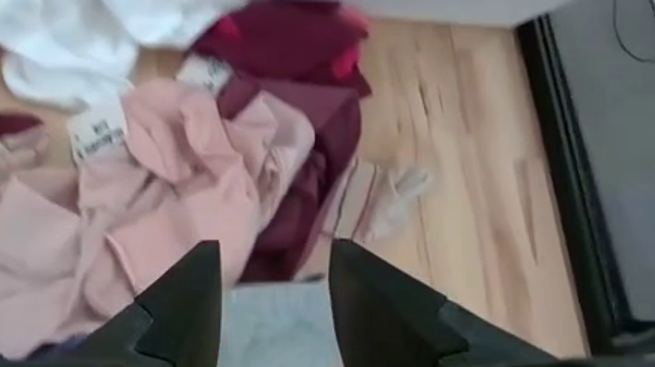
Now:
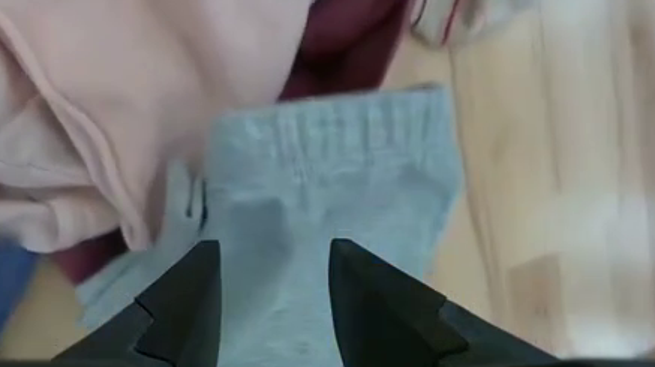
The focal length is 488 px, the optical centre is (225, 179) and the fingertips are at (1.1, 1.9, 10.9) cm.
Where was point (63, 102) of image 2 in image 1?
[137, 283]
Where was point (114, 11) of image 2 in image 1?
[162, 240]
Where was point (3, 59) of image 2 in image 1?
[113, 261]
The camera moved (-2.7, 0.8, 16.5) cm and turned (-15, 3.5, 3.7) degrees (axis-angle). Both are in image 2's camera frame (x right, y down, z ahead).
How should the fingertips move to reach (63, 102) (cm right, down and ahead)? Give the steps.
Same point in image 1: (137, 283)
Lens distortion: small
Without the rotation = (137, 283) rotated by (15, -3.5, -3.7) degrees = (111, 161)
Disparity in y = 161 - 102 = 59 px
Pixels from centre = 161 - 179 = -18 px
Depth = (focal length × move down - pixels from centre × move ahead) / disparity = (488 × 0.8 - (-18) × 16.5) / 59 = (390.4 - (-297)) / 59 = 687.4 / 59 = 11.7 cm
Right of the camera = (x - centre x) × depth / focal length = (63 - 225) × 11.7 / 488 = -3.9 cm
Down from the camera = (y - centre y) × depth / focal length = (102 - 179) × 11.7 / 488 = -1.8 cm
Offset = (right, down, depth) - fingertips = (-3.9, -1.8, 11.7) - (1.1, 1.9, 10.9) = (-5.0, -3.7, 0.8) cm
Would closing now pinch that exact spot? no
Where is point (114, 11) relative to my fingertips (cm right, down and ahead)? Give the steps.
Same point in image 1: (162, 240)
Lens distortion: small
Without the rotation = (162, 240) rotated by (15, -3.5, -3.7) degrees = (131, 117)
Disparity in y = 117 - 11 = 106 px
Pixels from centre = 117 - 179 = -62 px
Depth = (focal length × move down - pixels from centre × move ahead) / disparity = (488 × 0.8 - (-62) × 16.5) / 106 = (390.4 - (-1023)) / 106 = 1413.4 / 106 = 13.3 cm
Right of the camera = (x - centre x) × depth / focal length = (114 - 225) × 13.3 / 488 = -3.0 cm
Down from the camera = (y - centre y) × depth / focal length = (11 - 179) × 13.3 / 488 = -4.6 cm
Offset = (right, down, depth) - fingertips = (-3.0, -4.6, 13.3) - (1.1, 1.9, 10.9) = (-4.1, -6.5, 2.4) cm
Would closing now pinch that exact spot? no
